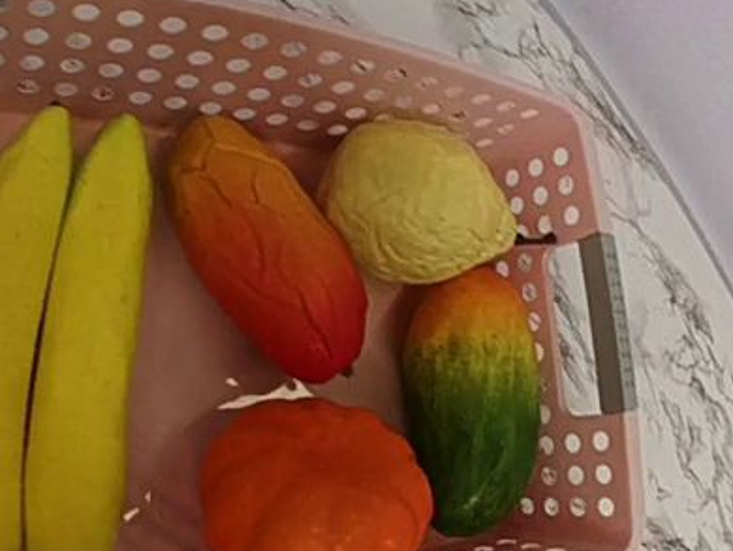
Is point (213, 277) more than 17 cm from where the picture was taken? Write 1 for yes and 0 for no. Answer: 1
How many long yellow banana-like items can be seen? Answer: There are two long yellow banana-like items.
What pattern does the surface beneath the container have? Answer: Grey and white marbling
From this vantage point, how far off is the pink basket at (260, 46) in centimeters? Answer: The depth is 21.3 cm.
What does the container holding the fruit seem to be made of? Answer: Pink plastic
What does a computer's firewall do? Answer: It monitors network traffic and blocks connections that break its security rules.
